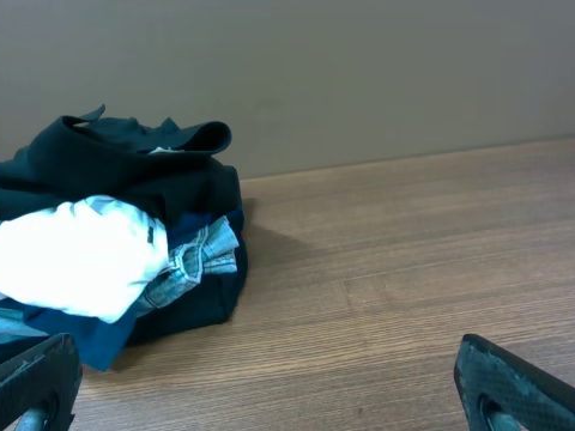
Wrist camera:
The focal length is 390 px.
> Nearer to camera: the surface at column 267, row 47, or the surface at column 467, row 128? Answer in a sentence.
Comparing the surface at column 267, row 47 with the surface at column 467, row 128, the nearer to the camera is the surface at column 267, row 47.
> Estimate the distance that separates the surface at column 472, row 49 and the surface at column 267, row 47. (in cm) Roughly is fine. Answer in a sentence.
The direct distance between the surface at column 472, row 49 and the surface at column 267, row 47 works out to 29 cm.
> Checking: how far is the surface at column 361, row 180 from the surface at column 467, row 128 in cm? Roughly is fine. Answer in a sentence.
As the crow flies, the surface at column 361, row 180 to the surface at column 467, row 128 is 20 cm.
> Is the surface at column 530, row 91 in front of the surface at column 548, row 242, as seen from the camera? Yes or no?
no
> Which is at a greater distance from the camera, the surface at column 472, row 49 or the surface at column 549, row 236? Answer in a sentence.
Of the two, the surface at column 472, row 49 and the surface at column 549, row 236, the farther is the surface at column 472, row 49.
